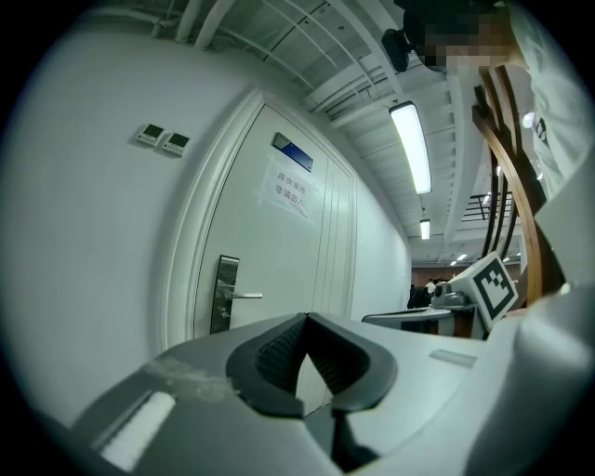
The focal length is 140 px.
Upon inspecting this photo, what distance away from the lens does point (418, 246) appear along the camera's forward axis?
3.436m

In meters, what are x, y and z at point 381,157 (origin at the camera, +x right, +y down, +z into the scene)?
(0.957, -0.959, 1.373)

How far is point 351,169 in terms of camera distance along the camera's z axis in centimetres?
113.9

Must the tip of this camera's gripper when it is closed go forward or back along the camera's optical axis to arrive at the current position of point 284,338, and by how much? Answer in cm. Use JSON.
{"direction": "back", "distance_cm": 4.3}

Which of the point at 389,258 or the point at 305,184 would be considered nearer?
the point at 305,184

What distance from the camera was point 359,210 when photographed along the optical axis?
1.227m

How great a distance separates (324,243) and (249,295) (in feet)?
1.703

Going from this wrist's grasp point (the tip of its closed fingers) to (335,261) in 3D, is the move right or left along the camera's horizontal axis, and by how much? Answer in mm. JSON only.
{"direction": "right", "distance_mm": 223}

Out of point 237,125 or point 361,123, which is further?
point 361,123

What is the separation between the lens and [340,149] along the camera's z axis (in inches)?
44.18

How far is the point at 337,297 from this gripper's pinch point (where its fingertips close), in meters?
0.878

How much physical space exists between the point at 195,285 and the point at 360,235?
1.201 m

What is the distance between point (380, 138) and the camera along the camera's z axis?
1.149 meters

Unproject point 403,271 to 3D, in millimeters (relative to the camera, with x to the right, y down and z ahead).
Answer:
(2193, 675, 2563)

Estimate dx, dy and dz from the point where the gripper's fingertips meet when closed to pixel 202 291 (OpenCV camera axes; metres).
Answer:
(-0.341, 0.125, 0.298)

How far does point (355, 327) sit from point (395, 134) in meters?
1.729

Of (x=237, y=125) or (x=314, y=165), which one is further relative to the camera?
(x=314, y=165)

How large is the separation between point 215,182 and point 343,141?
1.284 meters

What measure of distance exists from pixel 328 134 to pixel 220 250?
1.207 metres

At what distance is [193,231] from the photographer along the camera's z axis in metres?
0.396

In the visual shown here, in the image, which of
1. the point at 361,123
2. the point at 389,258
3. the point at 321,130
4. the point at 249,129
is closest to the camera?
the point at 249,129

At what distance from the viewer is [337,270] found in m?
0.907

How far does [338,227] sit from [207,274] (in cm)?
81.7

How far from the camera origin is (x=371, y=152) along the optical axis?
1.345 m

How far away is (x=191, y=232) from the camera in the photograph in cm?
38.8

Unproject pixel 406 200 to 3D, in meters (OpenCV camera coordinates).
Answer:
(1.784, -0.653, 1.973)

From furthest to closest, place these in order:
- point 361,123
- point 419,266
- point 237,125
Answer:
point 419,266, point 361,123, point 237,125
